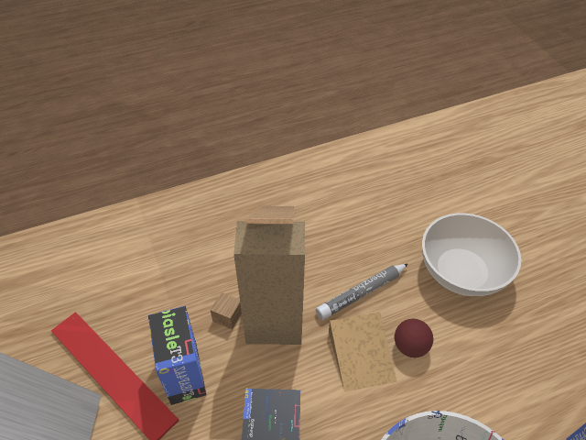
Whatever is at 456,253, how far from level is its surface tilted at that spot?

4 degrees

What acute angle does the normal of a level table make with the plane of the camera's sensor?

50 degrees

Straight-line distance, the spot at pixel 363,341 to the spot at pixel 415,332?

0.055 metres

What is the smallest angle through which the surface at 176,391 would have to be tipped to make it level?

90 degrees

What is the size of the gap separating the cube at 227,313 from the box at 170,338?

0.031 metres

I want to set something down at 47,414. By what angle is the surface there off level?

55 degrees

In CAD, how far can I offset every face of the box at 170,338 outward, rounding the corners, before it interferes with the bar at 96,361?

0.004 metres

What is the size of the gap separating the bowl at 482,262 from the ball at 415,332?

0.052 metres

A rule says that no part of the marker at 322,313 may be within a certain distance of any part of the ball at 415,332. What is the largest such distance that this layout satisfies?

0.055 metres

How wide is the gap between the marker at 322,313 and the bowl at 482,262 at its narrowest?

0.021 metres

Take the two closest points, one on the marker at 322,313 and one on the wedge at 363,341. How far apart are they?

0.012 metres

